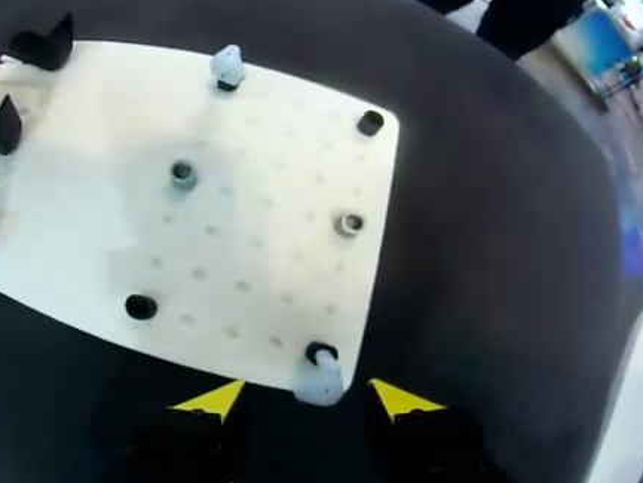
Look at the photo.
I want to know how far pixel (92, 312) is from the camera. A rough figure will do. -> Roughly 4 inches.
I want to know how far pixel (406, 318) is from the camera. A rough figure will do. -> Roughly 6 inches.
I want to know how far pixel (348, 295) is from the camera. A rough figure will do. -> Roughly 6 inches.
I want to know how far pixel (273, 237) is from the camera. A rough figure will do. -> Roughly 6 inches.
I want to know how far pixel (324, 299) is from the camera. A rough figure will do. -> Roughly 6 inches.
